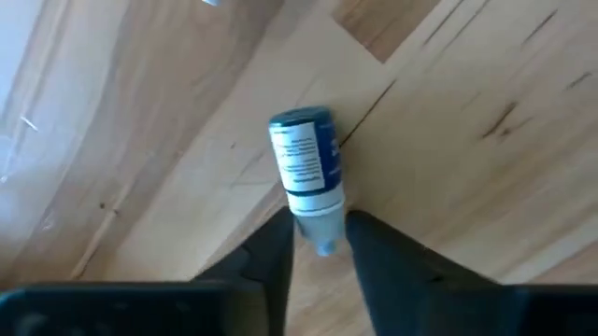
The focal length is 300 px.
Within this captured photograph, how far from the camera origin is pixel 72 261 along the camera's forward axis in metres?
0.129

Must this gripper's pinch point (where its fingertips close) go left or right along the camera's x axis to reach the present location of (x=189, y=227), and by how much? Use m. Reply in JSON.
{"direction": "left", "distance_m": 0.050}

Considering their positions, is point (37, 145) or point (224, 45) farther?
point (37, 145)

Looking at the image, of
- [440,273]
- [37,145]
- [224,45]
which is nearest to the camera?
[440,273]

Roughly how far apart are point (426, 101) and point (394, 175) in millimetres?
22

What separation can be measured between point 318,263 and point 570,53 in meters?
0.087

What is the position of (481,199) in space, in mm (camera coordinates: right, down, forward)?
(50, 8, 84)

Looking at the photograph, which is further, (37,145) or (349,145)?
(37,145)

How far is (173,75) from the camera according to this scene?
90mm

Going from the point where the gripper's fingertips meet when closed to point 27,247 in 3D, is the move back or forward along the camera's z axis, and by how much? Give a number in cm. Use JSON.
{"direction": "forward", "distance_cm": 2.3}

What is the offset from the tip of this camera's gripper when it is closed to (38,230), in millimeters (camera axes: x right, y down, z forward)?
(-121, 6, 17)

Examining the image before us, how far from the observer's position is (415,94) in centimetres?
7.8

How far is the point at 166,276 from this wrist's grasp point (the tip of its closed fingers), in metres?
0.069

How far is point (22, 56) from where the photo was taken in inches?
3.86

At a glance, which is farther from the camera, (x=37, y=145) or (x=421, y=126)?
(x=37, y=145)

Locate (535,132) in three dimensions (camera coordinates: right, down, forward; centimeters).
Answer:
(5.9, -1.0, 7.5)

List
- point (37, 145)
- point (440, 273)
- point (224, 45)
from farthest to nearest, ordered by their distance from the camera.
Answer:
point (37, 145)
point (224, 45)
point (440, 273)

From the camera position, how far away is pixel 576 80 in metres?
0.070

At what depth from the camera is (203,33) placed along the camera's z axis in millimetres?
84

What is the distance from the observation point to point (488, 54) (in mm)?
71

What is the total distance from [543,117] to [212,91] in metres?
0.088

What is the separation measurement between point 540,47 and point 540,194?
3.8cm

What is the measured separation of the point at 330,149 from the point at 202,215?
55 millimetres

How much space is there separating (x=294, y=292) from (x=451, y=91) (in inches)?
3.27

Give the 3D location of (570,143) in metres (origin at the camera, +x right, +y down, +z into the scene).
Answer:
(0.067, -0.007, 0.074)

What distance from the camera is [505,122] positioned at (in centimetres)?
7.6

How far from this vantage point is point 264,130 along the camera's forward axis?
3.55 inches
